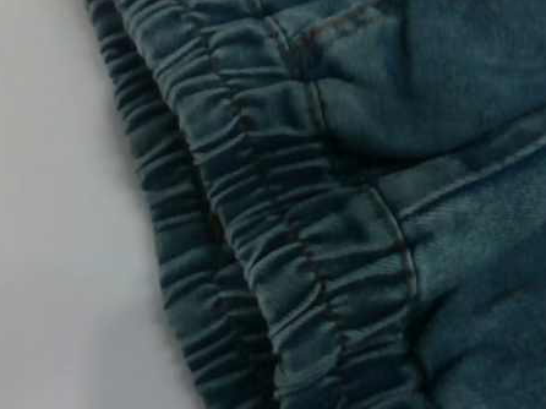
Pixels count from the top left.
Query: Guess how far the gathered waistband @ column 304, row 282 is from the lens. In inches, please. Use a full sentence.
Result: Along the camera's viewing axis, the gathered waistband @ column 304, row 282 is 8 inches out.
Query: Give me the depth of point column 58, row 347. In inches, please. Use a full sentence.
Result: Point column 58, row 347 appears at a camera distance of 8 inches.
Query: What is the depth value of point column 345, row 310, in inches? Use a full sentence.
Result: The image puts point column 345, row 310 at a depth of 8 inches.
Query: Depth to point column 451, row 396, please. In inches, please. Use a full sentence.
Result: The camera sees point column 451, row 396 at a depth of 8 inches.
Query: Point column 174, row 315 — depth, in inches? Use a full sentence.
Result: The camera is separated from point column 174, row 315 by 8 inches.
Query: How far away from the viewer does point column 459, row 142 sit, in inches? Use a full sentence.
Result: In camera coordinates, point column 459, row 142 has a depth of 8 inches.
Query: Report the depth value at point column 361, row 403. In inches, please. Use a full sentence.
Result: Measured from the camera, point column 361, row 403 is 8 inches away.
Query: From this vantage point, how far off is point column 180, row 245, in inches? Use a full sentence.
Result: Measured from the camera, point column 180, row 245 is 8 inches away.
